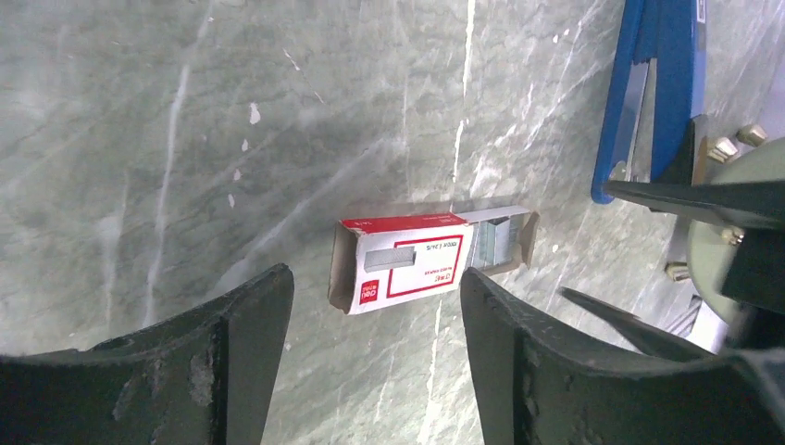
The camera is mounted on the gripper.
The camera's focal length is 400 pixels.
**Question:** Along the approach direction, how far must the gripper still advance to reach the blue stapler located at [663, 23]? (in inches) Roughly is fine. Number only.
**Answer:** 7

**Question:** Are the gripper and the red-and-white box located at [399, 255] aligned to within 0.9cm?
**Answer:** No

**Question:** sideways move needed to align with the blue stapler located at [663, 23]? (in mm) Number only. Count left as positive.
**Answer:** -170

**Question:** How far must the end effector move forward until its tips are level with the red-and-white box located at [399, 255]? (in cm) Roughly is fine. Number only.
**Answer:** 2

